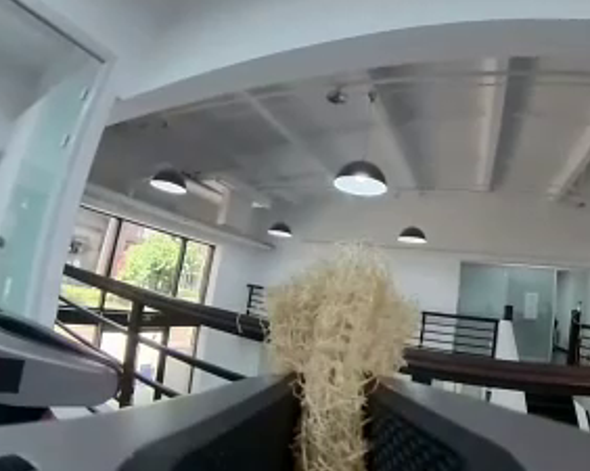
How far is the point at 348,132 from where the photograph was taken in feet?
15.06

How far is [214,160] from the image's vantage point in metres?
5.99

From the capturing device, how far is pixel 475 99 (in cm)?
335.4

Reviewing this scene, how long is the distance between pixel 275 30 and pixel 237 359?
276.38 inches

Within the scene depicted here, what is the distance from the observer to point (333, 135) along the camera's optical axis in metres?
4.75

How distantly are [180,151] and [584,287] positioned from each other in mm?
7781

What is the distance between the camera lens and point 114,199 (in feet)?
15.72

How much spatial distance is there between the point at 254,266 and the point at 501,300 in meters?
5.33

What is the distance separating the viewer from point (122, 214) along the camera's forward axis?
207.08 inches

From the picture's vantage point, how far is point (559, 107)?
9.566 feet

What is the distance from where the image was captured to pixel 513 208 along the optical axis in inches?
202.41

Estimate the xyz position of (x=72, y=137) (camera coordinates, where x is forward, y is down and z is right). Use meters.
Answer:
(1.855, -0.624, -1.489)

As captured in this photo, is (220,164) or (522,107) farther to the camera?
(220,164)

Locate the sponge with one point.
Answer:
(329,371)

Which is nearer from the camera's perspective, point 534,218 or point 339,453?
point 339,453

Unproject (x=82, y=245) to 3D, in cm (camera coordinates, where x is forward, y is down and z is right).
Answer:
(512.9, 21.3, -372.5)

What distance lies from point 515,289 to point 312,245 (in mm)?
4247

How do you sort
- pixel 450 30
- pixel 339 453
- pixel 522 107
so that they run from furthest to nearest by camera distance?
pixel 522 107
pixel 450 30
pixel 339 453
